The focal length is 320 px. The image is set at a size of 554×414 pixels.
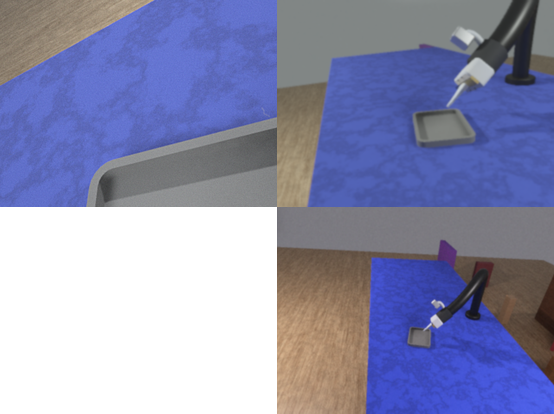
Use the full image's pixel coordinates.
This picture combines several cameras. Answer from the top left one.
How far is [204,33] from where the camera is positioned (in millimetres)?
252

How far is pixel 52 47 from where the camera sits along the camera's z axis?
2366 millimetres

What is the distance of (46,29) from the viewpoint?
8.584 feet

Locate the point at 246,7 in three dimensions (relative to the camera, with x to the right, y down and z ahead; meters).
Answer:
(0.087, -0.077, 0.246)

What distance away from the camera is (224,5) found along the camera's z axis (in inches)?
10.27

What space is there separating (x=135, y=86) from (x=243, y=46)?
3.48 inches

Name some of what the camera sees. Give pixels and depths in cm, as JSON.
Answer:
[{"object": "tray", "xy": [235, 197], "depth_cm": 15.9}]

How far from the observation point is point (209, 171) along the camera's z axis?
17.4cm

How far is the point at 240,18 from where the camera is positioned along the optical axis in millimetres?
242

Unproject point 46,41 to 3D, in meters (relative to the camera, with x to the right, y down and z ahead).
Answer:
(-0.702, -0.479, 2.471)

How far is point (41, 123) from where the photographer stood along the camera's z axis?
0.284 meters

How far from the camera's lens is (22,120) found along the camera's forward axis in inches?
11.85
